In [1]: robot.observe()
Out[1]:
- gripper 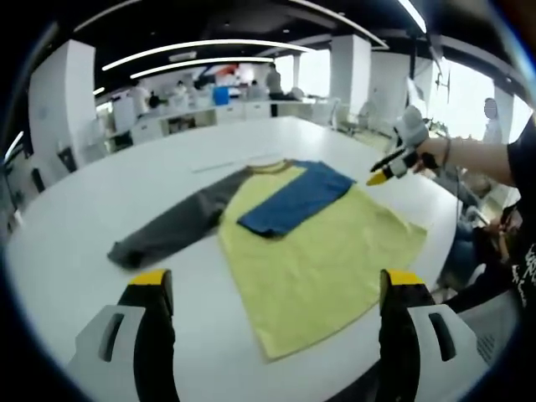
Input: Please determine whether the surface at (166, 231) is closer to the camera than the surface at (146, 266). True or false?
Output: False.
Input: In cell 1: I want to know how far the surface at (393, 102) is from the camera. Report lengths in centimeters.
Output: Estimated at 331 centimeters.
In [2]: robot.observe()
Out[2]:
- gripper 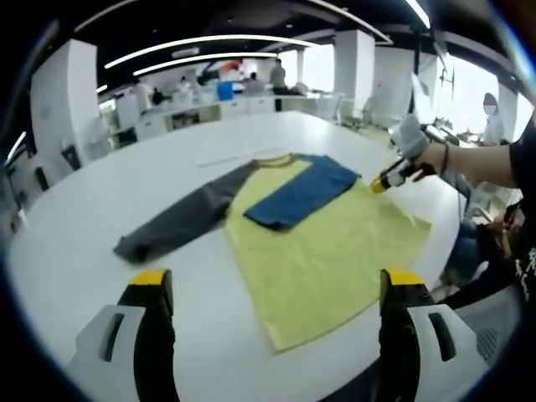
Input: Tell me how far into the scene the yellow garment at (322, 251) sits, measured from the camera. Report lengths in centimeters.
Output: About 25 centimeters.
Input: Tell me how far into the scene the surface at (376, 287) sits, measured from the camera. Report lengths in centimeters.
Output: 20 centimeters.
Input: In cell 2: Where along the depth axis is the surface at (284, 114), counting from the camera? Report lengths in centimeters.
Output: 108 centimeters from the camera.
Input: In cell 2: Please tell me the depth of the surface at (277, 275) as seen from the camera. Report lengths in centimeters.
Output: Around 23 centimeters.
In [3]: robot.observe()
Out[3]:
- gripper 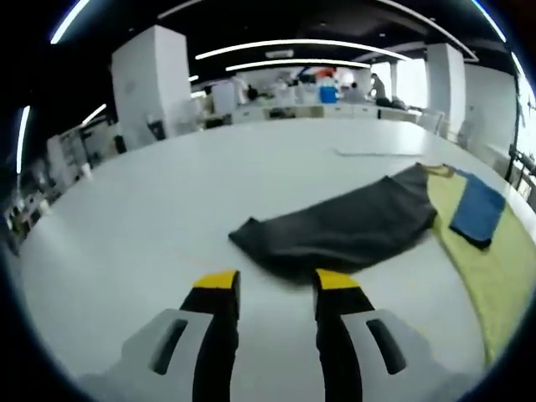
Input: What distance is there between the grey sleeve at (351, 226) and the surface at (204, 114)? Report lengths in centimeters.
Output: Approximately 238 centimeters.
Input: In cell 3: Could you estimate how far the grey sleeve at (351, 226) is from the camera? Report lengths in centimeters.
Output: That's 19 centimeters.
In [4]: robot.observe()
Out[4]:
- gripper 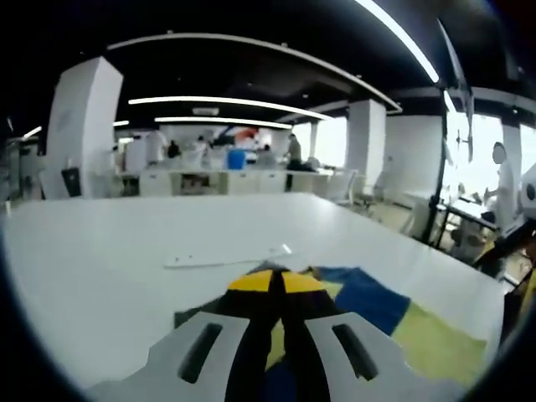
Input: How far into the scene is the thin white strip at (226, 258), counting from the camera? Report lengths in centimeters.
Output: Its depth is about 37 centimeters.
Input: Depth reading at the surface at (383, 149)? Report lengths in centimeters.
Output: 387 centimeters from the camera.
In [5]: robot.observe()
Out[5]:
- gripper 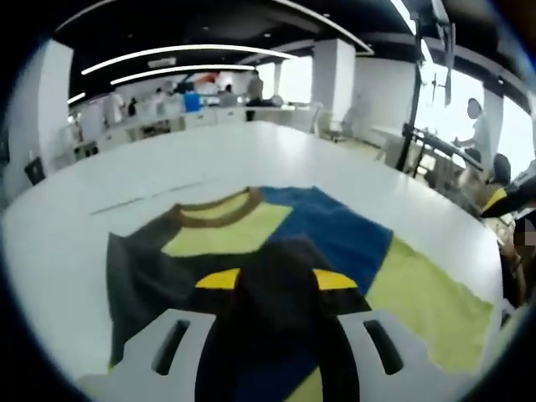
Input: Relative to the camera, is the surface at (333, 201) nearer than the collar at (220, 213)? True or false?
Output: False.
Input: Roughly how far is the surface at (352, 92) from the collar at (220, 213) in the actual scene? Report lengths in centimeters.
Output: The distance is about 501 centimeters.
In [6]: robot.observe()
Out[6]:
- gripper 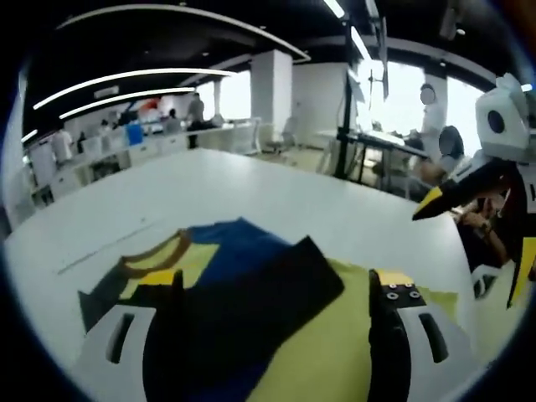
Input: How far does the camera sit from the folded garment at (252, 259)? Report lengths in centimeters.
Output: I'd say 22 centimeters.
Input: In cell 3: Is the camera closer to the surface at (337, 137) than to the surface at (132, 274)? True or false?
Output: False.
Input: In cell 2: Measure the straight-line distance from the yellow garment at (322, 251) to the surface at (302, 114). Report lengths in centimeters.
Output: Straight line: 104 centimeters.
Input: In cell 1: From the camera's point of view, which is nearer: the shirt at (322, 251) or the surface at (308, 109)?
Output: The shirt at (322, 251), I think.
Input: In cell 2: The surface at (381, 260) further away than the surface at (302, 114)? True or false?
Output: False.
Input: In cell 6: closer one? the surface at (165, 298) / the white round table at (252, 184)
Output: The surface at (165, 298), it seems.
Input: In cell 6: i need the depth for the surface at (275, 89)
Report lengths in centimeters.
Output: Depth: 364 centimeters.
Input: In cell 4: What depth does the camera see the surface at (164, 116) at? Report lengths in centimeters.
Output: About 492 centimeters from the camera.
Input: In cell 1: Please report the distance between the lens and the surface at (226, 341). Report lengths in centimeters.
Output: That's 15 centimeters.
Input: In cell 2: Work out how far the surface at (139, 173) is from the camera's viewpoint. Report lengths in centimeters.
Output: I'd estimate 47 centimeters.
